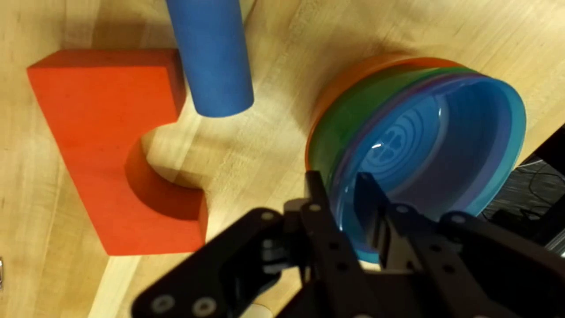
If you measured from the camera, how much farther would the spot at (118, 242) be than the spot at (446, 297), in centimetres? Number only.
17.7
What's the distance from my viewpoint to the blue bowl at (423, 159), in centimetres? Number only.
22.6
Please determine how far apart the spot at (16, 132) and the blue bowl at (423, 159) are. Answer in centimetres. Number only.
29.4
Tell me the distance between the camera and the spot at (74, 234). Answer in centimetres. Number only.
29.6
Tell me the distance between the camera and the spot at (50, 54). Answer in centimetres. Number only.
19.5
Estimate depth: the spot at (135, 137). Answer in centimetres. Number only.
20.2
Would you say the spot at (16, 132) sits under 10 cm away from the camera?
No
